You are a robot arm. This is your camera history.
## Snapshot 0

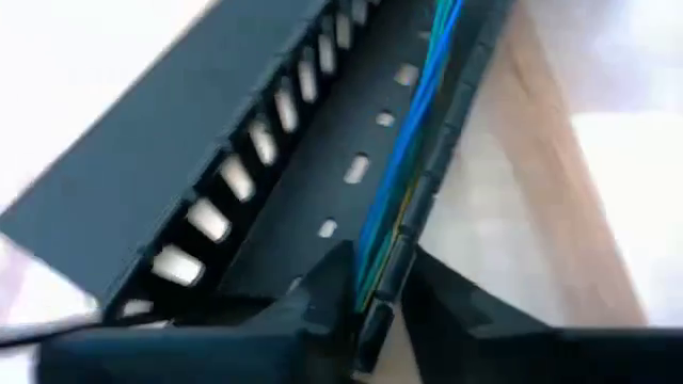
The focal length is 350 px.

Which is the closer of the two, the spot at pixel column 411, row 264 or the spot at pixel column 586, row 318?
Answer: The spot at pixel column 411, row 264.
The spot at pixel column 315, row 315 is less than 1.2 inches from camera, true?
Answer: No.
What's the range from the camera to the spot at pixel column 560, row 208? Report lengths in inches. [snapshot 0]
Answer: Approx. 4.9 inches.
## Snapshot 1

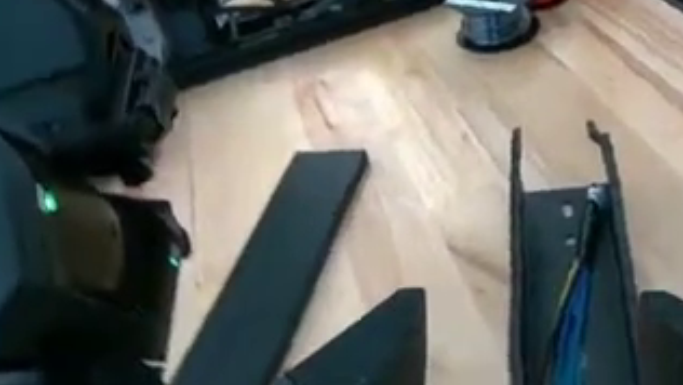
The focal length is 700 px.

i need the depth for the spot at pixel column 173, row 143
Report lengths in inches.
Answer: Approx. 21.8 inches.
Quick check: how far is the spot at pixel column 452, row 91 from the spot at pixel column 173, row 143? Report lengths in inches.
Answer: Approx. 8.4 inches.
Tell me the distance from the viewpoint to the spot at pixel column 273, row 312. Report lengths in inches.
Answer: Approx. 15.1 inches.
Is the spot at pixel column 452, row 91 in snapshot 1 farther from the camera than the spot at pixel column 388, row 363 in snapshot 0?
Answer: Yes.
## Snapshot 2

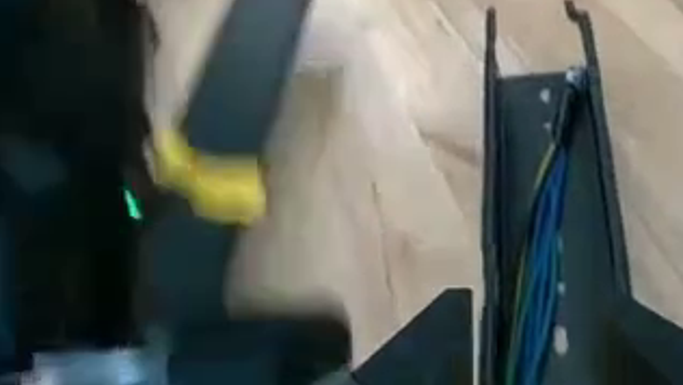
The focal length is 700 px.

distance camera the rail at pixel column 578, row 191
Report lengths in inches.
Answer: Approx. 12.4 inches.
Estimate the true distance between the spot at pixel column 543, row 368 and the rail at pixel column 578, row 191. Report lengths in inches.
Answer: Approx. 3.6 inches.
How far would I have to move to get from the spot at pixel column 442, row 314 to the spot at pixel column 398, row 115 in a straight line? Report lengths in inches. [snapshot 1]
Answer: Approx. 7.5 inches.
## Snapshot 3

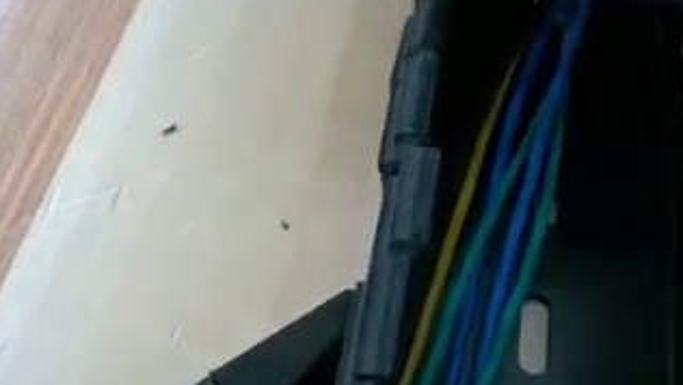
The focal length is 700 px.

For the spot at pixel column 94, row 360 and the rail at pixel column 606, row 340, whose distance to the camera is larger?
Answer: The spot at pixel column 94, row 360.
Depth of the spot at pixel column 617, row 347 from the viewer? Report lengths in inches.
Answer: Approx. 3.6 inches.
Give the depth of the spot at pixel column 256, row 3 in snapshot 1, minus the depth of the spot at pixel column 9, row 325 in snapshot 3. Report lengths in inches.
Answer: 22.4 inches.
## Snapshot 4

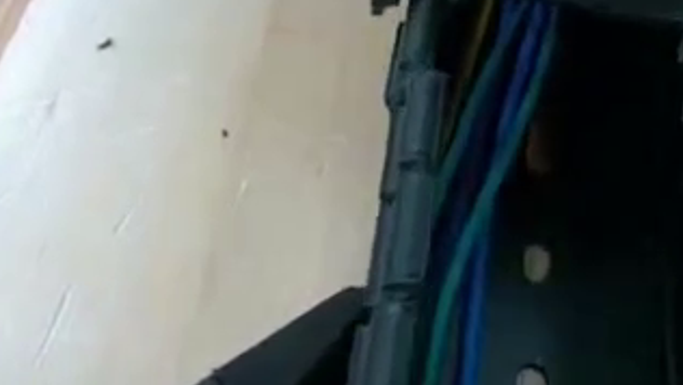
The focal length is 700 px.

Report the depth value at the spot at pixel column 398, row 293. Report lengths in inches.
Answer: Approx. 2.9 inches.
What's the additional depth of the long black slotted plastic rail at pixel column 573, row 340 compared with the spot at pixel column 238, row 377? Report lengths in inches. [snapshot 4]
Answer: Approx. 0.9 inches.
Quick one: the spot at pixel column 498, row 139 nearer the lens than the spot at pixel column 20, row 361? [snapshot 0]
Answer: No.
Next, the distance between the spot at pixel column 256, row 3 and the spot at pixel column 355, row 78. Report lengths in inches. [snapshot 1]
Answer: Approx. 7.3 inches.
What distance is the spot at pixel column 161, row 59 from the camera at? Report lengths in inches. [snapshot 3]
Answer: Approx. 5.8 inches.
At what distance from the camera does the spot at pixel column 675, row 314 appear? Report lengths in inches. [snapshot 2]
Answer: Approx. 10.2 inches.
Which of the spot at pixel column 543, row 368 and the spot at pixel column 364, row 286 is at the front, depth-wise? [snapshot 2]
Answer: The spot at pixel column 543, row 368.
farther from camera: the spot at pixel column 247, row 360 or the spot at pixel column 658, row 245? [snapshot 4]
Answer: The spot at pixel column 658, row 245.
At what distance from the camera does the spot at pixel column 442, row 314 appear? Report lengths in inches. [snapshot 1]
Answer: Approx. 13.7 inches.
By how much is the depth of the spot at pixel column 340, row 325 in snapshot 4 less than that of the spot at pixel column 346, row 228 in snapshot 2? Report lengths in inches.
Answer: 10.0 inches.
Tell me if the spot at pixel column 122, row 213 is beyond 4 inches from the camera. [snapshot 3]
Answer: Yes.
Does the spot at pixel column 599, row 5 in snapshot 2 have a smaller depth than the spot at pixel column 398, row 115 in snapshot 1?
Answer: Yes.
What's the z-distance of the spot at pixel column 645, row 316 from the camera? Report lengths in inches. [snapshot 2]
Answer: Approx. 3.5 inches.
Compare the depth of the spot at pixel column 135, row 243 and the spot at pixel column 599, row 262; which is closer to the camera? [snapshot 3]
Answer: The spot at pixel column 599, row 262.
